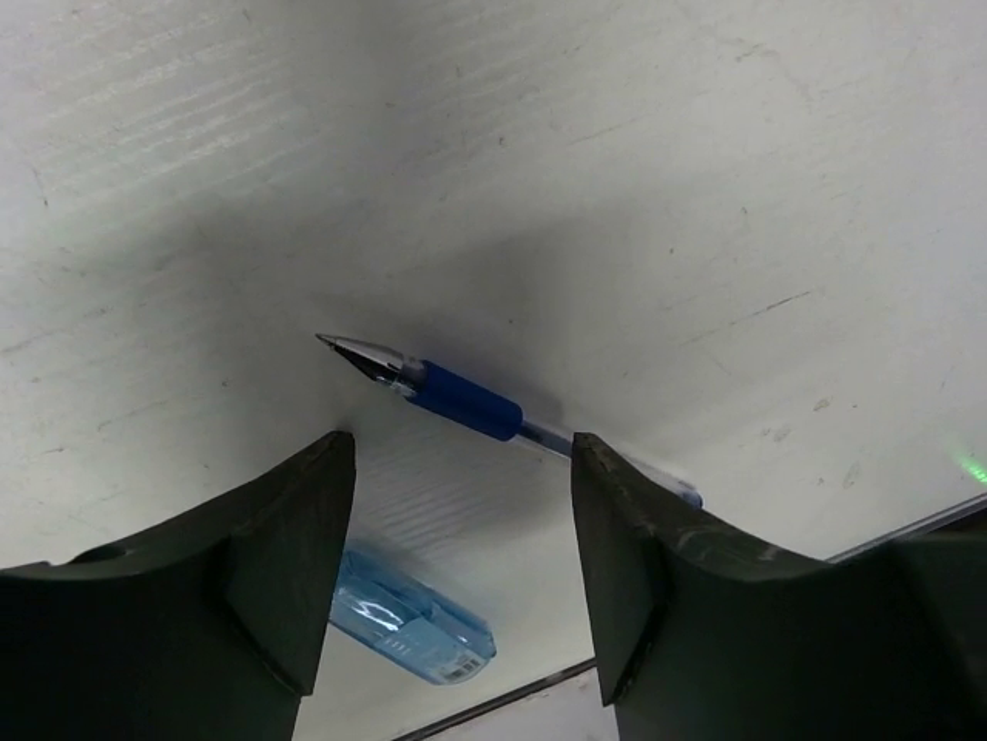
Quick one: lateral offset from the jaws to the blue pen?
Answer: For the blue pen: 0.8 cm to the left.
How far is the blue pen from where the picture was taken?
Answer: 13.9 cm.
